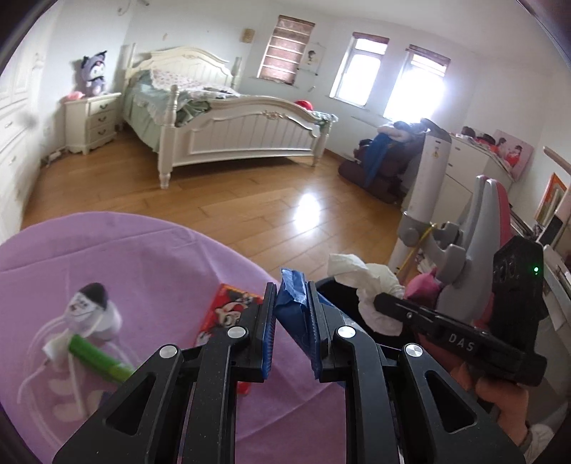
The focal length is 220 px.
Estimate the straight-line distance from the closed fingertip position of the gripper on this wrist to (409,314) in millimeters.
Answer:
108

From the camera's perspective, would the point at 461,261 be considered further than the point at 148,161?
No

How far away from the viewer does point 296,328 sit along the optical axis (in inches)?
3.90

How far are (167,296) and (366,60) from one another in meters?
3.986

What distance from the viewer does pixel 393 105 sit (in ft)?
8.200

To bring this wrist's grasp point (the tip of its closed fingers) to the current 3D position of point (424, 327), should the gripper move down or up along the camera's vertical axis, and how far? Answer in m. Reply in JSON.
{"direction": "down", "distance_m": 0.029}

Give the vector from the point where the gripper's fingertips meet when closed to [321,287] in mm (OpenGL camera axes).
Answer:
(64, -55, -267)

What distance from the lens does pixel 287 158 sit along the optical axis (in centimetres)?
251.1

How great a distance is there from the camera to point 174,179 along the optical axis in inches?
56.07

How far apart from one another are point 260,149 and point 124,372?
6.358 ft

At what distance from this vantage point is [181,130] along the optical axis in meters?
1.171

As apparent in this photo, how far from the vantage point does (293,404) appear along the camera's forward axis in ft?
0.474

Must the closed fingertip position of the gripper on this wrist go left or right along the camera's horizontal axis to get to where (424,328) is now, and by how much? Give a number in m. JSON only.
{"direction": "right", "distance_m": 0.099}

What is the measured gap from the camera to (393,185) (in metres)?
2.420

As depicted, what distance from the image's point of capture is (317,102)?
3208 mm

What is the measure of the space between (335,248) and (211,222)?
2.454 feet

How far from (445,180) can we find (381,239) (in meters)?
0.964

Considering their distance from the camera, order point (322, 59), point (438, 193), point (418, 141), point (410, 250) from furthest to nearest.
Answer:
point (322, 59)
point (418, 141)
point (410, 250)
point (438, 193)

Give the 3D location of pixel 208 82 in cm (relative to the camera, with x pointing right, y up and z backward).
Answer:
(-121.8, 242.5, -264.2)

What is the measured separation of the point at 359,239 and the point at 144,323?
149.9cm

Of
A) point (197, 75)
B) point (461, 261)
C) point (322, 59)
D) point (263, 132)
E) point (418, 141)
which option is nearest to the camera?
point (461, 261)

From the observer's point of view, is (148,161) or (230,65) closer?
(148,161)

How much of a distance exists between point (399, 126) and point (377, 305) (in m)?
2.492

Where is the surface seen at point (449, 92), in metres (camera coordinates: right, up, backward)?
(2.214, 1.994, -1.861)

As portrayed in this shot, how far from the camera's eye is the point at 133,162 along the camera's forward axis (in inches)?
58.63

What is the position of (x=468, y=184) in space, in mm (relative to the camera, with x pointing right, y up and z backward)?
(1629, 486, -1427)
